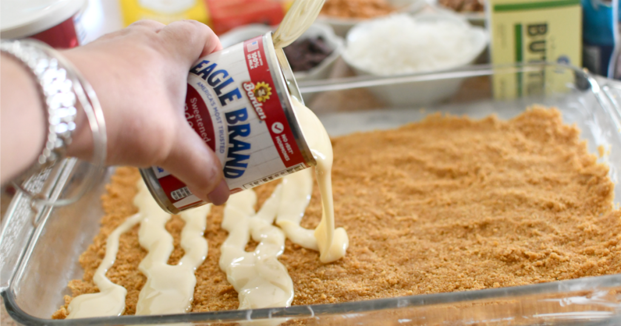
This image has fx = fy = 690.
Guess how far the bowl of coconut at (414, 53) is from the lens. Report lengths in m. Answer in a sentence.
In this image, the depth of the bowl of coconut at (414, 53) is roughly 0.621 metres.
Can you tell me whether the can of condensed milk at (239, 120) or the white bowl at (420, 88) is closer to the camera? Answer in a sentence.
From the camera's viewpoint, the closer of the can of condensed milk at (239, 120) and the white bowl at (420, 88) is the can of condensed milk.
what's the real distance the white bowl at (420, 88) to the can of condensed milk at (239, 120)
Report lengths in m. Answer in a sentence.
Measured in 3D, the distance from the white bowl at (420, 88) to the can of condensed milk at (239, 120) is 0.250 metres.
